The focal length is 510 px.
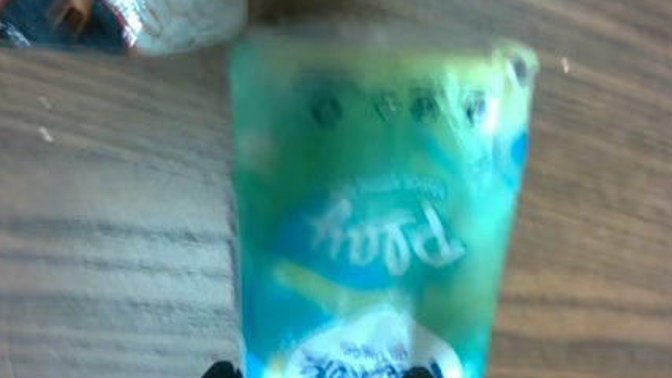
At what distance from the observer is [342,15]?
103 mm

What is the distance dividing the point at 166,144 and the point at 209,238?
2.4cm

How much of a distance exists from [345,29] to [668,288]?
10.7 cm

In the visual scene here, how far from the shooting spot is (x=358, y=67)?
0.09 metres

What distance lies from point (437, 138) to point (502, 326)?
68mm

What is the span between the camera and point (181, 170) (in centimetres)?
11.4

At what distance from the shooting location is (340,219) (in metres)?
0.09

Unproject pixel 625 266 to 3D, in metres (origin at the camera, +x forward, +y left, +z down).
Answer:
(0.129, -0.074, 0.020)

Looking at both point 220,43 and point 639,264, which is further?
point 639,264

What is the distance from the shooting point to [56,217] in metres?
0.12

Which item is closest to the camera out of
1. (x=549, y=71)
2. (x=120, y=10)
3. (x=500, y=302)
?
(x=120, y=10)

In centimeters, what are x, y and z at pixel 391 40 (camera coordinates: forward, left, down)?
(10.5, -1.1, -3.0)

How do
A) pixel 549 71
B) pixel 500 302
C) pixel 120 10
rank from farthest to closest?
pixel 500 302 > pixel 549 71 > pixel 120 10

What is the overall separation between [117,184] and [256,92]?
0.04 m

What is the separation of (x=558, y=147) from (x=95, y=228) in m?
0.11

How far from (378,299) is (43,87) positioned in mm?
81

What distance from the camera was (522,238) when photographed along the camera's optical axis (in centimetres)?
12.5

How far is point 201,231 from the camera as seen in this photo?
12.1 cm

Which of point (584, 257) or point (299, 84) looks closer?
point (299, 84)

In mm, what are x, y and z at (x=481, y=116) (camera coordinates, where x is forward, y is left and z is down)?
(93, -26, -13)

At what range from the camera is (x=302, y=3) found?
0.10 metres

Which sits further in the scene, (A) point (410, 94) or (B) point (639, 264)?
(B) point (639, 264)

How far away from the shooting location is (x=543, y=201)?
12.1cm
